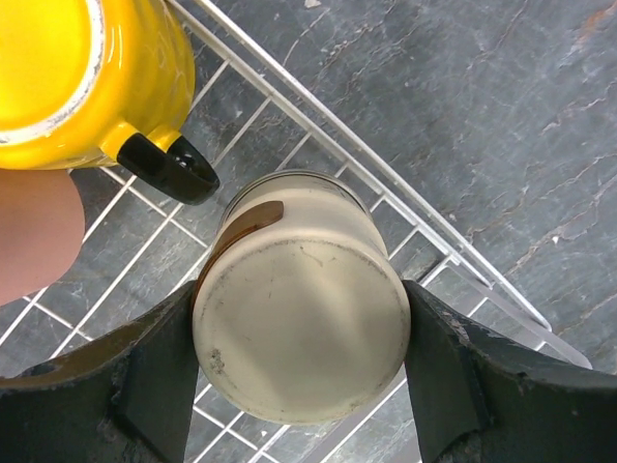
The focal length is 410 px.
- Estimate the camera's range to pixel (62, 201).
- 7.5 in
- How far is pixel (335, 152) from me, looking through this camera?
- 8.3 in
- So how far is pixel (335, 152) from pixel (363, 251)?
- 4.4 in
- Work out which of pixel (363, 251) and pixel (409, 15) is closer to the camera.
- pixel (363, 251)
- Do you think pixel (501, 429) or pixel (75, 90) is closer to the camera?
- pixel (501, 429)
